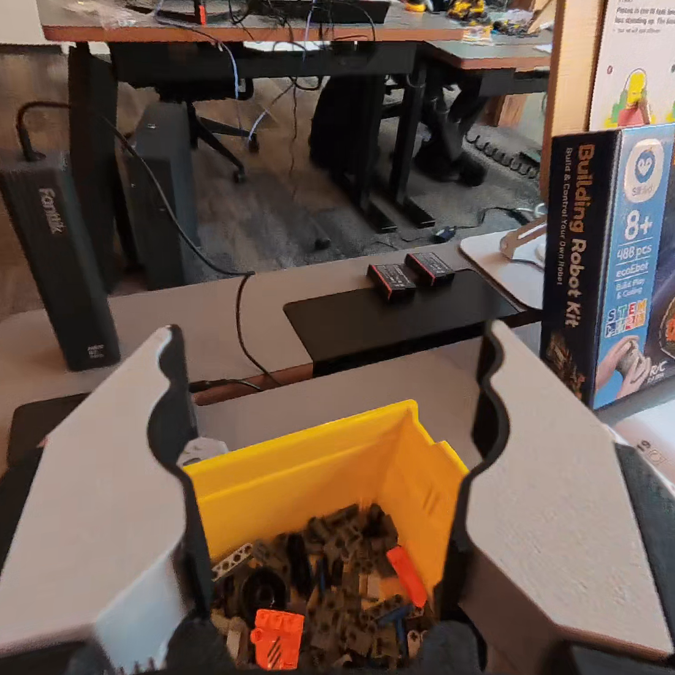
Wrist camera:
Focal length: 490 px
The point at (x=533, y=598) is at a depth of 6 cm.
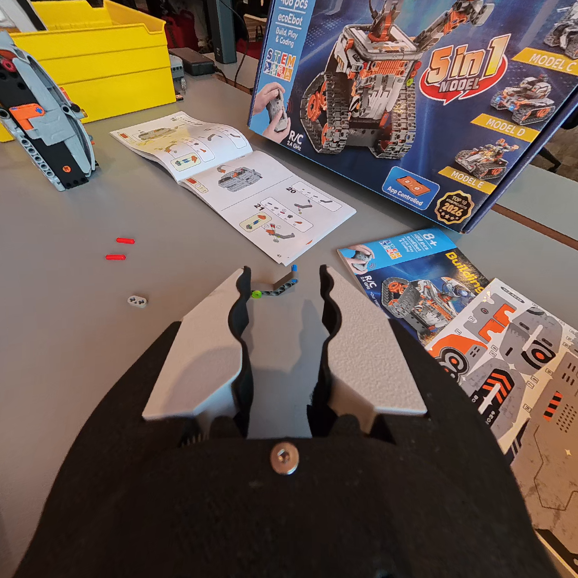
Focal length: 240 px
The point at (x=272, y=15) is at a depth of 28 cm.
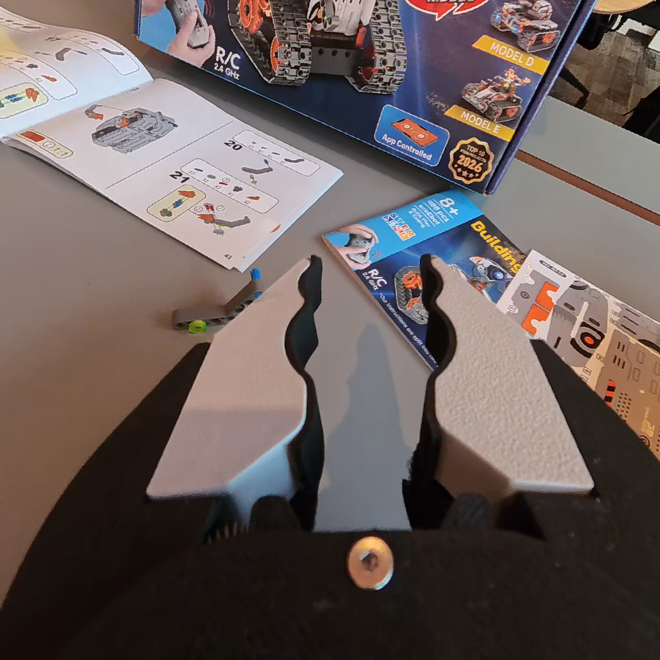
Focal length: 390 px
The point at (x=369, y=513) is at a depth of 17 cm.
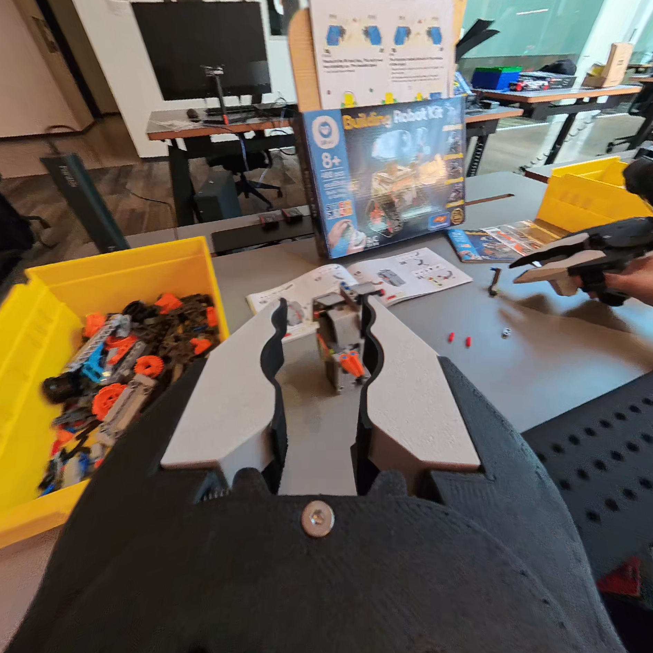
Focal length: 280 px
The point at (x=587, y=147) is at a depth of 364 cm.
